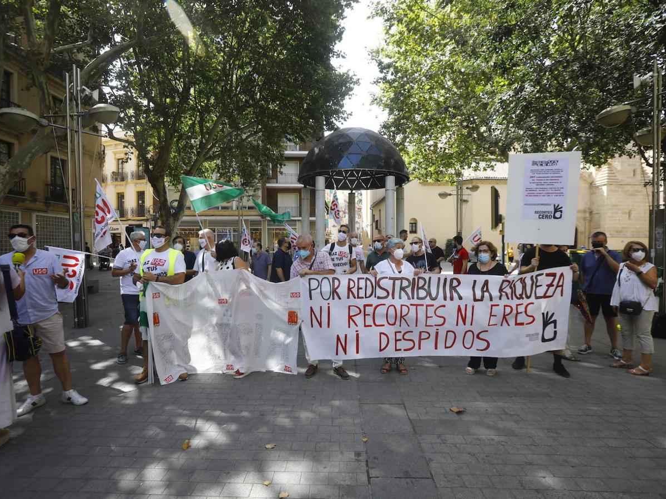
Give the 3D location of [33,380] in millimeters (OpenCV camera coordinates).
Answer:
(-3110, 1362, 4197)

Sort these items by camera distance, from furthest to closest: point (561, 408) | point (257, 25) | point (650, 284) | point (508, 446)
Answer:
point (257, 25), point (650, 284), point (561, 408), point (508, 446)

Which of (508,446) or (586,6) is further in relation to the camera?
(586,6)

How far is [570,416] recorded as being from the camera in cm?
406

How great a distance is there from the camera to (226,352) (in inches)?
208

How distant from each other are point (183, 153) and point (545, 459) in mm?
19323

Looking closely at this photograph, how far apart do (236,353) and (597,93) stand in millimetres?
10494

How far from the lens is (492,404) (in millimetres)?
4369

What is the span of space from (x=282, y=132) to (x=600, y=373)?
46.8 feet

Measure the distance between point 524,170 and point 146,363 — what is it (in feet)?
18.3

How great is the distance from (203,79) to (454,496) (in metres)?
15.4

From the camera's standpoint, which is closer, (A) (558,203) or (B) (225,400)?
(B) (225,400)

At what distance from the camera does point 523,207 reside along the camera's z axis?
546cm

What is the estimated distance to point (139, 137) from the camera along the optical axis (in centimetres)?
1451

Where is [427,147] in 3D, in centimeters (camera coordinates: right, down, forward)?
(450, -487, 1940)

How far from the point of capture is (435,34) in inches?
648

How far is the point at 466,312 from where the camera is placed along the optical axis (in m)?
5.22

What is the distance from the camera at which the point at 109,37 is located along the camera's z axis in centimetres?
1301

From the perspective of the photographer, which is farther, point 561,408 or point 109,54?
point 109,54

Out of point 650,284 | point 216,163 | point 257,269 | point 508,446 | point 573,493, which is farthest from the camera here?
point 216,163

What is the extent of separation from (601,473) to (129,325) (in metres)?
5.71

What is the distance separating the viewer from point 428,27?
16713mm

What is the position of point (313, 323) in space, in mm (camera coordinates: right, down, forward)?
(-255, 956, 5237)
